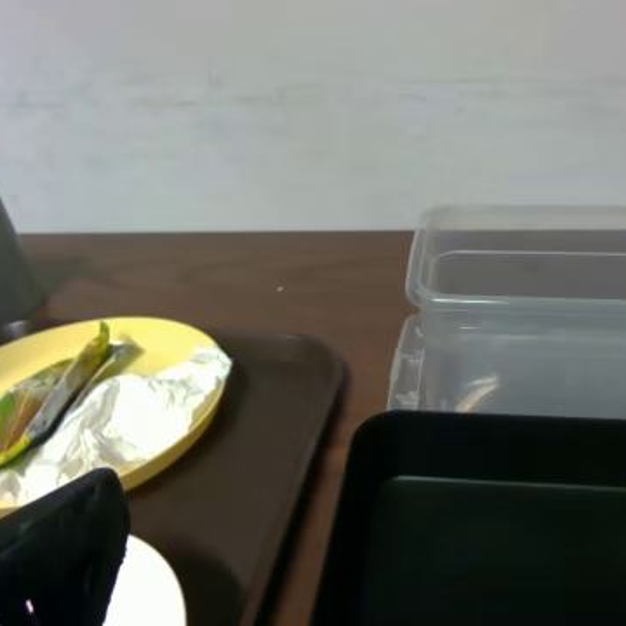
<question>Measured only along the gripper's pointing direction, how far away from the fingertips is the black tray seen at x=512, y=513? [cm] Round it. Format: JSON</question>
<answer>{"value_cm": 15}</answer>
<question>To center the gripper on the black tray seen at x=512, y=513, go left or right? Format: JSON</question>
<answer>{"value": "right"}</answer>
